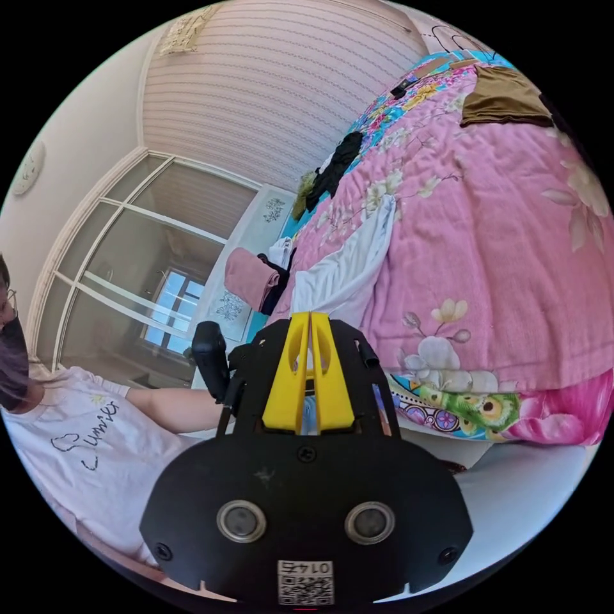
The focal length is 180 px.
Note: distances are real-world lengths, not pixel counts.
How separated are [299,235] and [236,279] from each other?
533mm

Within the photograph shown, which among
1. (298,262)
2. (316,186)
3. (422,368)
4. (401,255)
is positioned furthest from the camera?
(316,186)

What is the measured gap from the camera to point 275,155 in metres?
1.70

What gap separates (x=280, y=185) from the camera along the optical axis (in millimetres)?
2137

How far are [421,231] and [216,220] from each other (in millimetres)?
2321

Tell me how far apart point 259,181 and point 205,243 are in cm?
122.5

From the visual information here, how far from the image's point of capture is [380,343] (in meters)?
0.28

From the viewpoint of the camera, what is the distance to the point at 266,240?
189.1 centimetres

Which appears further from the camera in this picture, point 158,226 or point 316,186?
point 158,226

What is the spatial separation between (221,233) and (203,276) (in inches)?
22.28

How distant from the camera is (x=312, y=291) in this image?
61.7 cm

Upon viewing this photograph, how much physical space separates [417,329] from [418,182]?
33.0cm

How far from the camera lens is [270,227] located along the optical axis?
1.95 m

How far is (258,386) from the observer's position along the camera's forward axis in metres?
0.07

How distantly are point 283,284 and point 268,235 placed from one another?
3.924 ft

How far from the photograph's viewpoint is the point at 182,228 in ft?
5.24

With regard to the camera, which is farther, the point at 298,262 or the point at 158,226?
the point at 158,226

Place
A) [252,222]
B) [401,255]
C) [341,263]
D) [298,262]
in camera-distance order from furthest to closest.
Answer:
[252,222], [298,262], [341,263], [401,255]

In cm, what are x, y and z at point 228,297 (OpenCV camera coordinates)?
(-76.0, -14.9, 161.5)

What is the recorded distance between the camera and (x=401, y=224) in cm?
30.6

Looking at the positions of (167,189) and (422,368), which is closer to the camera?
(422,368)

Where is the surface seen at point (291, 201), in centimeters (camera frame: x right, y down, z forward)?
(-21.5, -149.3, 213.3)

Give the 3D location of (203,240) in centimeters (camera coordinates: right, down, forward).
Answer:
(-119.4, -83.1, 174.0)
